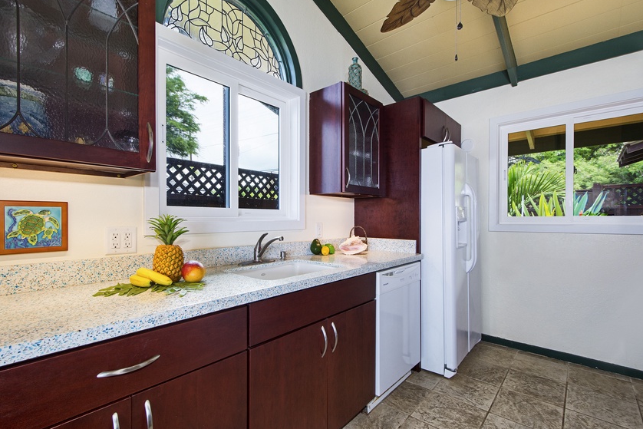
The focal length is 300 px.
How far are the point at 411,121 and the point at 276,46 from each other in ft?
3.94

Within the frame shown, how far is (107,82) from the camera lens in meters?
1.06

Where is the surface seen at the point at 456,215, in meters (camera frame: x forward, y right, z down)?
(2.32, 1.04, 0.01)

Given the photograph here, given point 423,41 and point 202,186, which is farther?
point 423,41

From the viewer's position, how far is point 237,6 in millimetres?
2050

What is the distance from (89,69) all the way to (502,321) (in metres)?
3.57

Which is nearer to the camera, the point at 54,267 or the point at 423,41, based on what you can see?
the point at 54,267

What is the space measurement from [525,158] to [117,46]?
3314mm

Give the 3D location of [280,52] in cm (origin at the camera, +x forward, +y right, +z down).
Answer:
(231, -31, -122)

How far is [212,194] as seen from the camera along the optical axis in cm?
189

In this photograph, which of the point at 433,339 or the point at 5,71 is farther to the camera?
the point at 433,339

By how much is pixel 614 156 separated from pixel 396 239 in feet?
6.47

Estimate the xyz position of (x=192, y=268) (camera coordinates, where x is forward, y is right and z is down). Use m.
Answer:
(1.29, -0.55, 0.24)

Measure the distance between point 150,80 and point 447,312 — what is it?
7.69ft

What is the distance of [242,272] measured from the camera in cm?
168

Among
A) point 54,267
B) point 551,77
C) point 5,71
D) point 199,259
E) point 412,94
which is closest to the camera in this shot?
point 5,71

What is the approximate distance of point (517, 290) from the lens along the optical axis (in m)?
2.90

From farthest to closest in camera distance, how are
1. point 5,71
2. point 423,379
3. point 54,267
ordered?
point 423,379 → point 54,267 → point 5,71

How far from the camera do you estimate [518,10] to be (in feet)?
7.73

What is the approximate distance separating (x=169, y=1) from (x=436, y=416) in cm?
288

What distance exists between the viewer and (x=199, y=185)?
183cm

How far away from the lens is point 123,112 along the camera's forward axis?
1.10m

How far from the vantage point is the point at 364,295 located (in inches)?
70.6
